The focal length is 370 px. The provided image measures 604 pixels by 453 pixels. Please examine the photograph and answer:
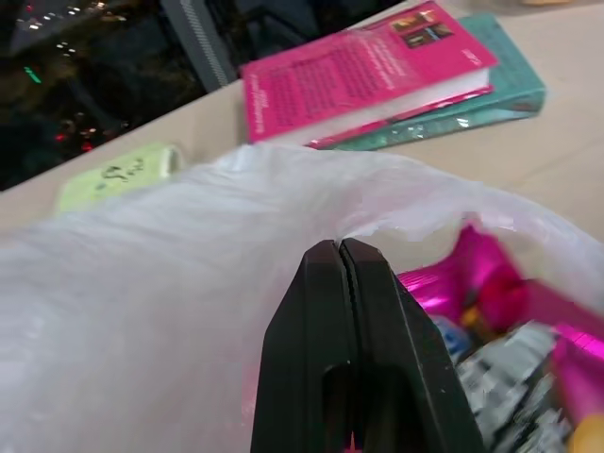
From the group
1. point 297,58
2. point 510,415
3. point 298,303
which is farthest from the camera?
point 297,58

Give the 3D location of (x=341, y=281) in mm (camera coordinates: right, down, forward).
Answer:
(8, 10, 71)

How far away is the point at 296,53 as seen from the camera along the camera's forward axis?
43.3 centimetres

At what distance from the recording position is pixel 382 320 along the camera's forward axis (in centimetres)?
6.3

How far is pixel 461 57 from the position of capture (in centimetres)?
33.7

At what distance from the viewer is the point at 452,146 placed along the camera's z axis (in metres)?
0.354

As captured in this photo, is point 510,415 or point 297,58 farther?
point 297,58

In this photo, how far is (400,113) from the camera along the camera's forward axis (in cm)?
34.8

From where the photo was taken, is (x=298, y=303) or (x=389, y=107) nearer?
(x=298, y=303)

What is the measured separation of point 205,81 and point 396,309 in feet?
2.741

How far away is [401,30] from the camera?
15.63 inches

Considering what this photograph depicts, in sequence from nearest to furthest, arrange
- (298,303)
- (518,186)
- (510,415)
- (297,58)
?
(298,303) → (510,415) → (518,186) → (297,58)

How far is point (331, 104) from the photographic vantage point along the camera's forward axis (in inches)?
13.61

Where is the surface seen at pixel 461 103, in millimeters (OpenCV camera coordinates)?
(151, -119, 349)

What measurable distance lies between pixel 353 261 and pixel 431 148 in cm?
31.6

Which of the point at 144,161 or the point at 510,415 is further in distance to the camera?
the point at 144,161

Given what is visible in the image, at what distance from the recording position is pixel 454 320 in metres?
0.178

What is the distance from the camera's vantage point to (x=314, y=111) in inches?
13.59

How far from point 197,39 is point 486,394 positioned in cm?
79.0

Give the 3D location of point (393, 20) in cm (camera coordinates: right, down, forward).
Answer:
(10.4, -23.7, 41.8)

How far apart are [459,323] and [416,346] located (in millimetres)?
130

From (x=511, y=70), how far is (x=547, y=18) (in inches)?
6.16

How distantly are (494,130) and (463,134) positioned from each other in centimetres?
2.7
